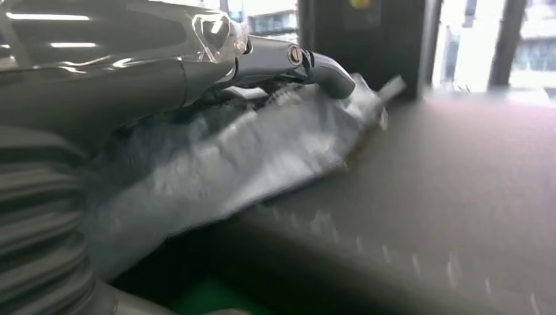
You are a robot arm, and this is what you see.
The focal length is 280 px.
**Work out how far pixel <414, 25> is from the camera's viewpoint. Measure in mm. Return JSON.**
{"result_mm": 344}

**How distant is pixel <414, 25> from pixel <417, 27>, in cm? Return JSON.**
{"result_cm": 0.4}

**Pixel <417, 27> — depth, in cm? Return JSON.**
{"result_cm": 34.3}

